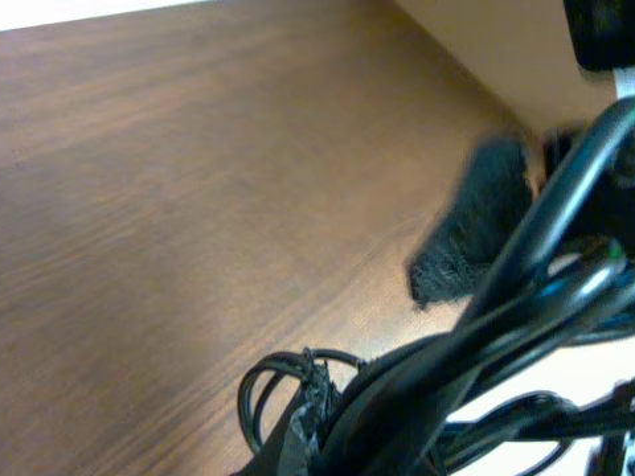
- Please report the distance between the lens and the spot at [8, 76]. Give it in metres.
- Looks like 0.415 metres.
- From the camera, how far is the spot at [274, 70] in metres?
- It's 0.566 metres away.
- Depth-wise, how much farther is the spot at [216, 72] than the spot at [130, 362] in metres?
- 0.199 metres more distance.
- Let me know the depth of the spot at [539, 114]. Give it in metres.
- Somewhere near 0.756 metres.
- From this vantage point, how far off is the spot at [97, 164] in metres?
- Roughly 0.401 metres from the viewpoint.
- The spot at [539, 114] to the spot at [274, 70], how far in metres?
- I'd say 0.499 metres.
